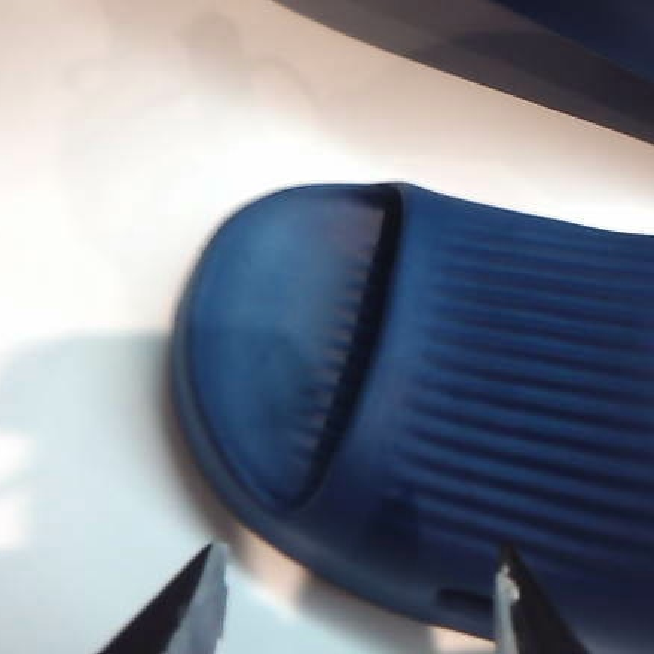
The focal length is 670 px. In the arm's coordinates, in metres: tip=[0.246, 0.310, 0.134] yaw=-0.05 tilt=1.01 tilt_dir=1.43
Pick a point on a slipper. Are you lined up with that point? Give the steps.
Slipper: at (422, 379)
Spot straight below the gripper: (343, 587)
Error right in the picture ≈ 0.014 m
Error up in the picture ≈ 0.043 m
Picture right, in the arm's axes = (cos(yaw), sin(yaw)) = (cos(-0.05), sin(-0.05)) = (0.999, -0.050)
Picture up, in the arm's axes = (-sin(yaw), cos(yaw)) = (0.050, 0.999)
Move = error right × picture right + error up × picture up = 0.014 × (0.999, -0.050) + 0.043 × (0.050, 0.999) = (0.016, 0.042) m
Target = tip + move = (0.246, 0.310) + (0.016, 0.042) = (0.262, 0.352) m
Length of the move = √(0.016² + 0.042²) = 0.045 m
Lined up (within 0.02 m)? 0.045 ≥ 0.02, so no
